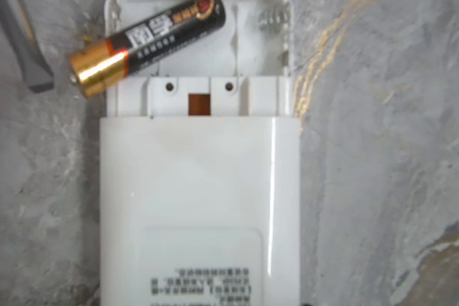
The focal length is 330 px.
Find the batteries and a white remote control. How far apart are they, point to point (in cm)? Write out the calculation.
Batteries: pixel (150, 42), depth ≈ 8.5 cm
White remote control: pixel (196, 223), depth ≈ 8.2 cm
Difference across the image ≈ 4.4 cm
Depth difference = 8.5 − 8.2 = 0.3 cm
Total distance = √(difference across the image² + depth difference²) = √(4.4² + 0.3²) = 4.4 cm
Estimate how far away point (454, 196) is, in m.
0.12
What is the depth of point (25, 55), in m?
0.10
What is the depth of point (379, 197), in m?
0.12
